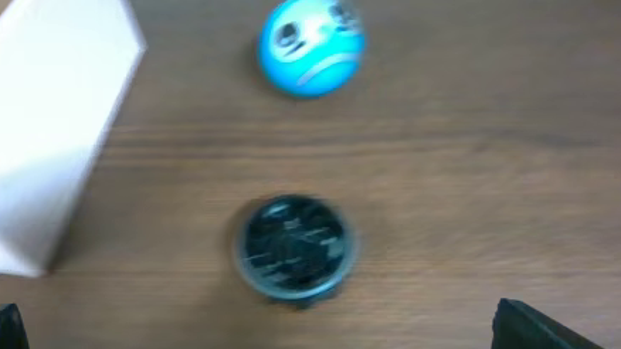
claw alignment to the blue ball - 3 cm right, then 3 cm up
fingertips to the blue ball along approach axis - 18 cm
